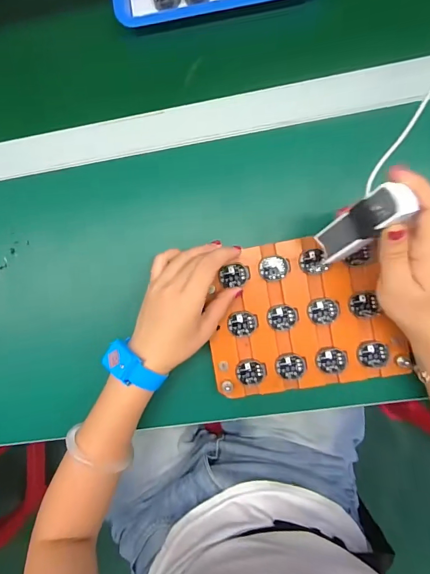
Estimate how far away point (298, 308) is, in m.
0.362
